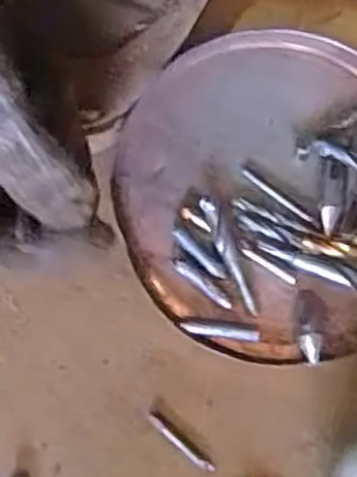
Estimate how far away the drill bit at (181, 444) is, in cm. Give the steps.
Opposite edges: (148, 412), (213, 472)
Real size ~ 5.0 cm
Apparent size = sqrt((213 - 148)**2 + (472 - 412)**2) = 88 px
Focal length ~ 750 px
Distance = focal length * real size / apparent size = 750 * 5.0 / 88 = 42.6 cm
